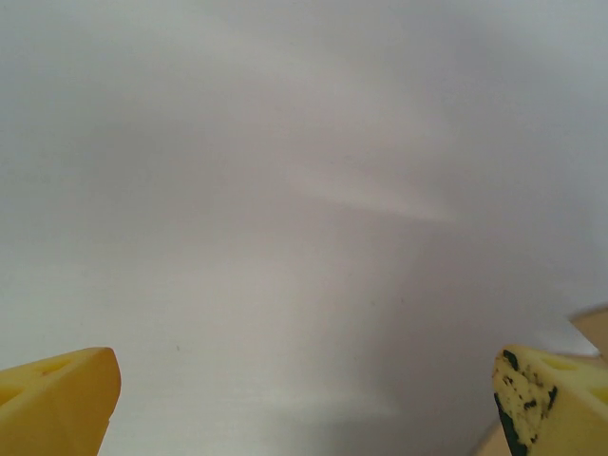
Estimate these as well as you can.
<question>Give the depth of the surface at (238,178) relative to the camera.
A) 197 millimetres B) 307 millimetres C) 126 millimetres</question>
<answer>A</answer>
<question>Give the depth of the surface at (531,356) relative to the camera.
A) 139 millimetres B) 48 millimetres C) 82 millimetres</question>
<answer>C</answer>
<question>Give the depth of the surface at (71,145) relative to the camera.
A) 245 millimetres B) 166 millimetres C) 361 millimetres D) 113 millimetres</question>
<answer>B</answer>
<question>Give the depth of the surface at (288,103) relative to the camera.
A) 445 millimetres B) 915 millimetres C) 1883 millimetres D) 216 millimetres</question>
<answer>D</answer>
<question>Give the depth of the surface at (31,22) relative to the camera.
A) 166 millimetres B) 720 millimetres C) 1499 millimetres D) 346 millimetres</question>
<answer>A</answer>
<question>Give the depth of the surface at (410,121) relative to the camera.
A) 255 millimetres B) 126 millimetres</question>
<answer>A</answer>
